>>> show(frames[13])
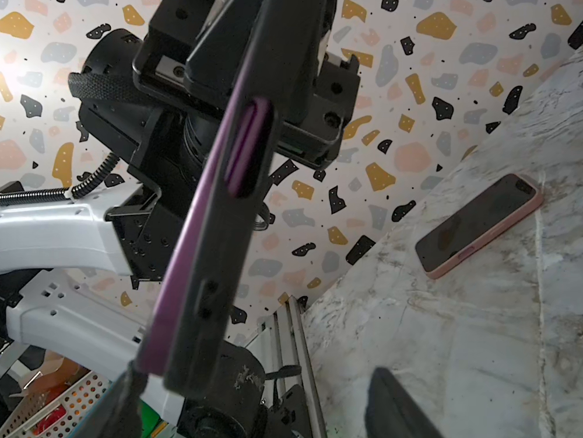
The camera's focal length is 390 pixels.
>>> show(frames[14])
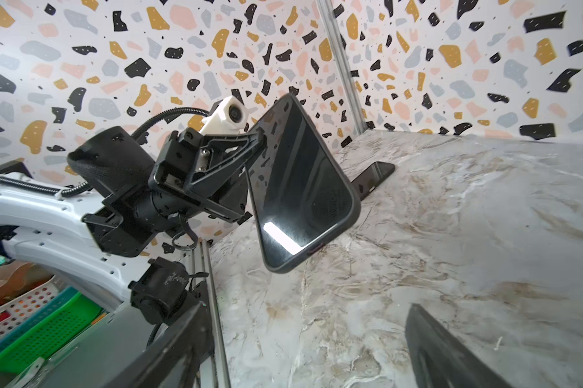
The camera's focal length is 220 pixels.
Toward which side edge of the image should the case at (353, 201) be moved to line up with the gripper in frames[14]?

Left.

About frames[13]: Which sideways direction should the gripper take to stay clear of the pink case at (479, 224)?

Left.

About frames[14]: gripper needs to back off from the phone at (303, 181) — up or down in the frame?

Down.

